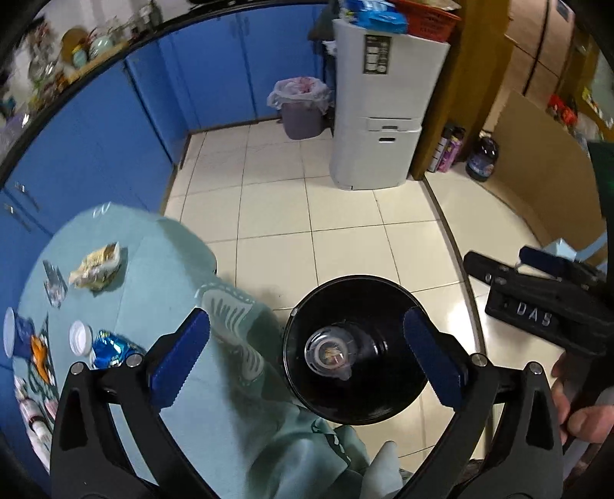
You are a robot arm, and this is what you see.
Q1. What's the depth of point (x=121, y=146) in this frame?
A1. ~0.642 m.

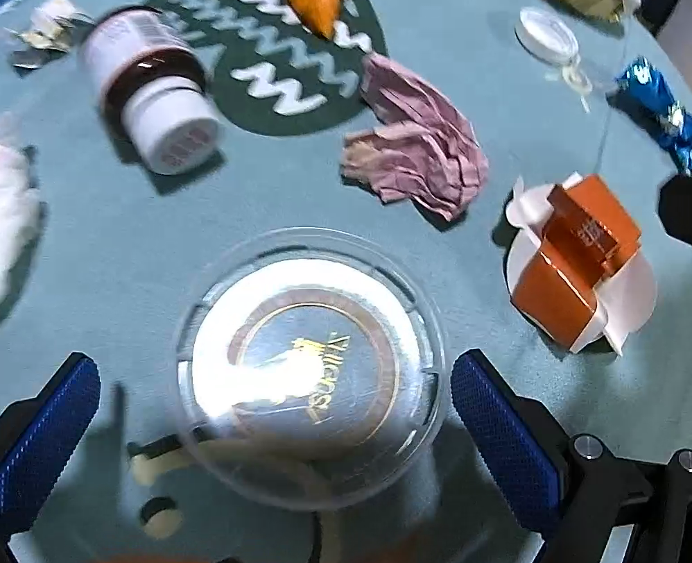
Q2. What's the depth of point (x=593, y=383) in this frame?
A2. ~0.147 m.

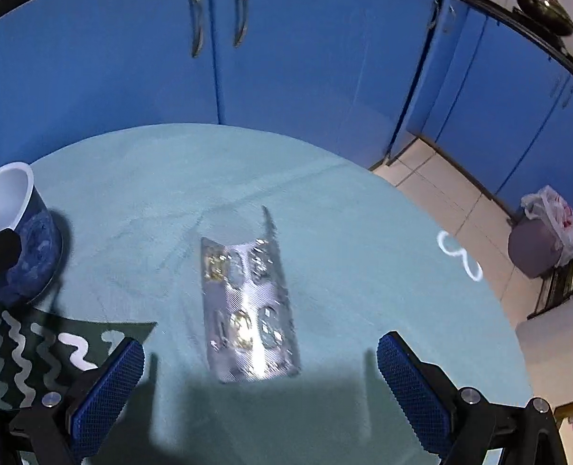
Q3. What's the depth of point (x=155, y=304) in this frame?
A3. ~0.134 m.

